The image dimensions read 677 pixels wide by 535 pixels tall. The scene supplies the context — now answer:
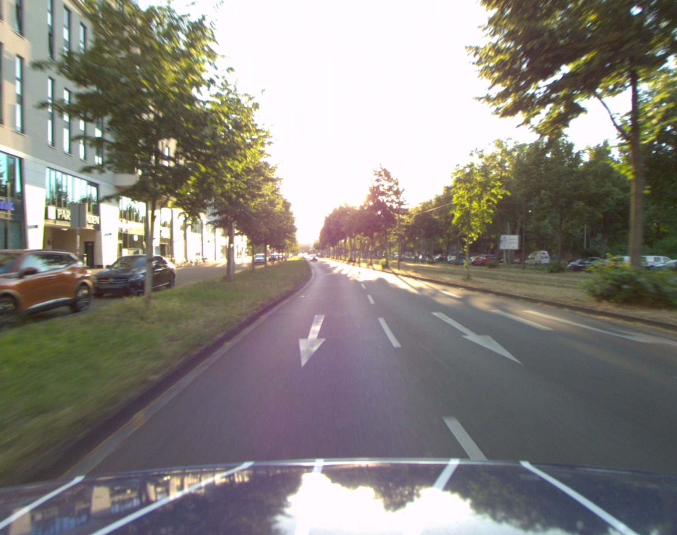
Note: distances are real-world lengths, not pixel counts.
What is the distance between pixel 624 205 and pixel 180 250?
49.7 meters

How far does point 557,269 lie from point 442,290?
17.3 meters

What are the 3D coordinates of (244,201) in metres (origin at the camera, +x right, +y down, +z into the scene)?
(-4.82, -3.35, 19.93)

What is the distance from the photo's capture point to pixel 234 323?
8510mm

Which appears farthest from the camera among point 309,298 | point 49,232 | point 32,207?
point 49,232

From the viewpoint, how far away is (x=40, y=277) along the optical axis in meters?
7.87

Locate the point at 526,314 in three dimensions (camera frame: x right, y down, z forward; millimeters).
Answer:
(4969, 1236, 10973)

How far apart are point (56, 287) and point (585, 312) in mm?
12237

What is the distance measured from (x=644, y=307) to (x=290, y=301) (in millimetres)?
10161

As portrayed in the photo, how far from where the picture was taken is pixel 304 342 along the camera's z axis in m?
7.68

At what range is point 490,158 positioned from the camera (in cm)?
4036

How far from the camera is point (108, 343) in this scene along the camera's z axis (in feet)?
20.5

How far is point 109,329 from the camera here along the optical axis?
7406mm

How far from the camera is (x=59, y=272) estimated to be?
8.98m

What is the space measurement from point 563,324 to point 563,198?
22.8 metres

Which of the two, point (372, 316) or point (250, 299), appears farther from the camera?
point (250, 299)

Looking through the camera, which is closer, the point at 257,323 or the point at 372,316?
the point at 257,323

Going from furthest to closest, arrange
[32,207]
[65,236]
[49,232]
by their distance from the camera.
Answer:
[65,236], [49,232], [32,207]

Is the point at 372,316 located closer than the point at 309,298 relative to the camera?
Yes

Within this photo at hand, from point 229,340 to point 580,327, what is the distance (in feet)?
24.8

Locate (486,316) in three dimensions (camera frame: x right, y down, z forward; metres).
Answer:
(3.83, 1.27, 10.69)

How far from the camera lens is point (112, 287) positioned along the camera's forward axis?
10612 mm

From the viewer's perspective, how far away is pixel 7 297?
22.0 feet
